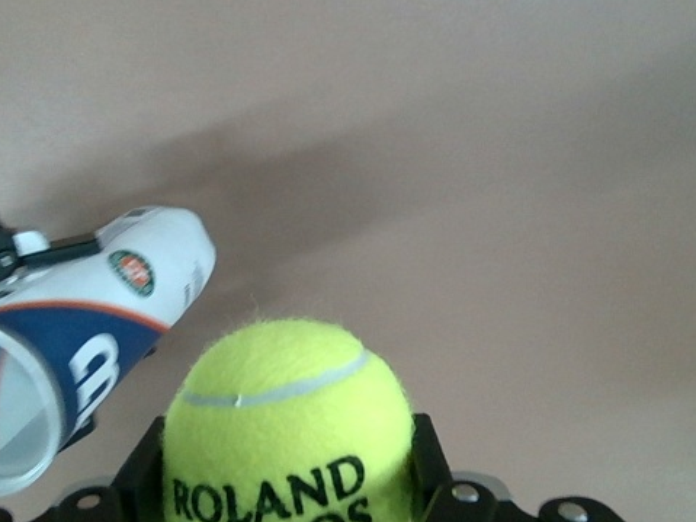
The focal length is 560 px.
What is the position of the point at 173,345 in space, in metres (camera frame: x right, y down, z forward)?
(-0.148, 0.071, 0.475)

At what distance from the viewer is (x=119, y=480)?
0.123m

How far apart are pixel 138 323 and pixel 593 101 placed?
0.340 m

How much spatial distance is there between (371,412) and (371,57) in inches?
12.52

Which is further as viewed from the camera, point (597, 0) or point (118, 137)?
point (118, 137)

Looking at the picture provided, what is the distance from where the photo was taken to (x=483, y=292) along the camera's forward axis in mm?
458

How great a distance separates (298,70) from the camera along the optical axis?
39.5cm

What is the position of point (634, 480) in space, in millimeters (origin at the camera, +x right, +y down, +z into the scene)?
(260, 199, 526)

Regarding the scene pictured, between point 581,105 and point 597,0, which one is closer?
point 597,0

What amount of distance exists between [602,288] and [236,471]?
40.9 cm

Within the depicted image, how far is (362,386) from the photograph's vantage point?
0.131 meters

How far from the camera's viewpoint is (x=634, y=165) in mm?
420

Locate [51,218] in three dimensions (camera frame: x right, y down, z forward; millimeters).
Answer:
(-235, -33, 435)

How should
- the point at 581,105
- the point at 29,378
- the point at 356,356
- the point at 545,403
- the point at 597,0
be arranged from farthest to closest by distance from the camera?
the point at 545,403, the point at 581,105, the point at 597,0, the point at 29,378, the point at 356,356

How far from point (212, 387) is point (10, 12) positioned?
0.385 m

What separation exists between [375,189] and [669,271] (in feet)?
0.794

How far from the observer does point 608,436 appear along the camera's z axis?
509mm

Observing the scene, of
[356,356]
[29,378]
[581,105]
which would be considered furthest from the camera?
[581,105]

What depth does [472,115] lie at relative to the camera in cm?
40.7

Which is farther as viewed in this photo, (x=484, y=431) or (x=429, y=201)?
(x=484, y=431)

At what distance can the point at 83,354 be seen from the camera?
0.224 m

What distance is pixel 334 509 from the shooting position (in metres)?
0.117

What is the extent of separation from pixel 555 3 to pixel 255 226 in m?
0.268
